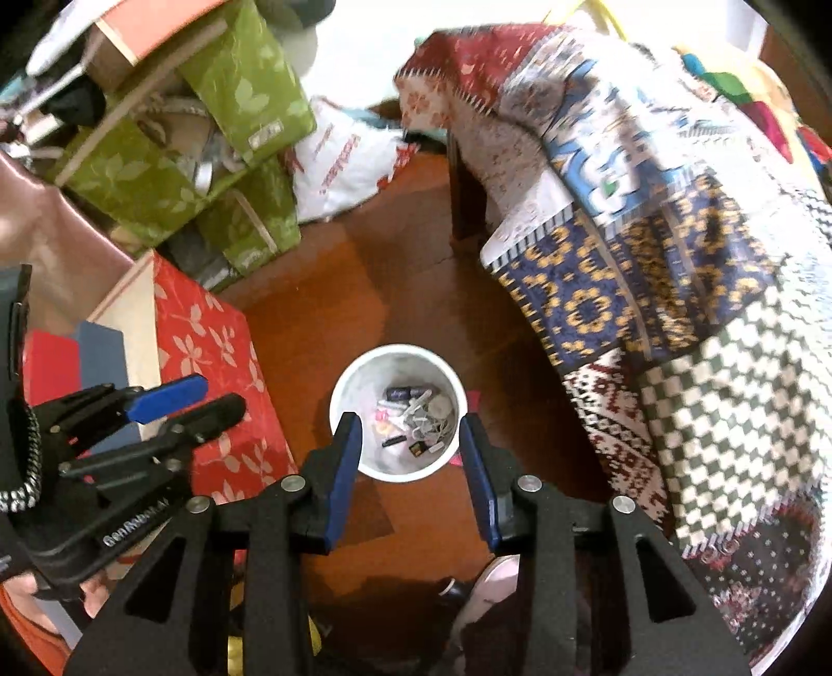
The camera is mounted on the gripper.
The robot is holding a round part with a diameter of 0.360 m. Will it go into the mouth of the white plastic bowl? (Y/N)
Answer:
N.
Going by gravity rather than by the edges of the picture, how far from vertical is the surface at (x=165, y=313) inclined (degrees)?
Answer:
2
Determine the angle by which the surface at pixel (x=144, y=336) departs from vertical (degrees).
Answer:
89
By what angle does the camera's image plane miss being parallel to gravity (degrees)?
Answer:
71
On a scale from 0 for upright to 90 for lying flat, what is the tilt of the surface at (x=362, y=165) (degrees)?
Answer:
8
